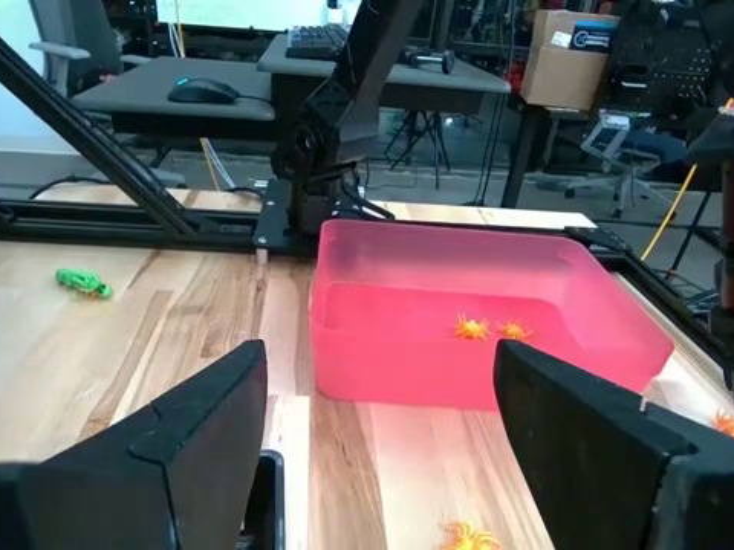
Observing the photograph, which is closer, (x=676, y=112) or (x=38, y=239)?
(x=38, y=239)

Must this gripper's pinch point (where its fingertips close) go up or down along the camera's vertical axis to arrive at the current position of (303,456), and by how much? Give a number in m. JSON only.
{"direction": "down", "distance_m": 0.098}

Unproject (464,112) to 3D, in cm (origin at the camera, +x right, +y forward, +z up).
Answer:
(17.8, 92.6, 30.1)

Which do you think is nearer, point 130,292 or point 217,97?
point 130,292

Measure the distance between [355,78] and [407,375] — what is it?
0.269 m

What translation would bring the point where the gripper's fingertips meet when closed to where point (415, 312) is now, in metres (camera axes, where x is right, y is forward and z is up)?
(0.041, 0.370, -0.017)

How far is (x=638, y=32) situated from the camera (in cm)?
184.1

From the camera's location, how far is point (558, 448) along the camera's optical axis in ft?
0.266

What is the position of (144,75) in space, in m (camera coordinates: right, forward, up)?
(-0.479, 1.035, 0.429)

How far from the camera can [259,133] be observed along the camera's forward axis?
2.970ft

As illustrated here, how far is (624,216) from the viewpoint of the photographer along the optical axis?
321.1cm

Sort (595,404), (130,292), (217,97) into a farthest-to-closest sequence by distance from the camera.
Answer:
(217,97), (130,292), (595,404)

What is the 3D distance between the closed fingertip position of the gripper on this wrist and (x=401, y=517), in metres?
0.214

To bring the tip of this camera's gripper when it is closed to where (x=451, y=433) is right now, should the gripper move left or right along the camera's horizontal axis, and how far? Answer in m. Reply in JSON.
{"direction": "right", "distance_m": 0.054}

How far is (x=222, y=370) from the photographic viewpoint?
0.282 ft

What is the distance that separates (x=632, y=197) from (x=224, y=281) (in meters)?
3.446

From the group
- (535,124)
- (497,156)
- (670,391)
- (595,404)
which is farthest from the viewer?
(497,156)

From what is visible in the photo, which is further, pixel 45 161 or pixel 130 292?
pixel 45 161

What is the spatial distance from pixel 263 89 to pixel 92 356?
2.552ft

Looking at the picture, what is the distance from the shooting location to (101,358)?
37.2 cm

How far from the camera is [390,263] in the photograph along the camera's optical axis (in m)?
0.520

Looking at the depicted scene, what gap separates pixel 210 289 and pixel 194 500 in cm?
43.0

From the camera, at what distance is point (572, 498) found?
7.8 centimetres

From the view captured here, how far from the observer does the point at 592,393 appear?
0.078 meters

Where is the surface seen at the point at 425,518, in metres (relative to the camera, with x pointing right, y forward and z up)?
(0.034, 0.288, -0.141)

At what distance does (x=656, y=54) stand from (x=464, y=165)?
5.512 feet

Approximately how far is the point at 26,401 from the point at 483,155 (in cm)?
344.9
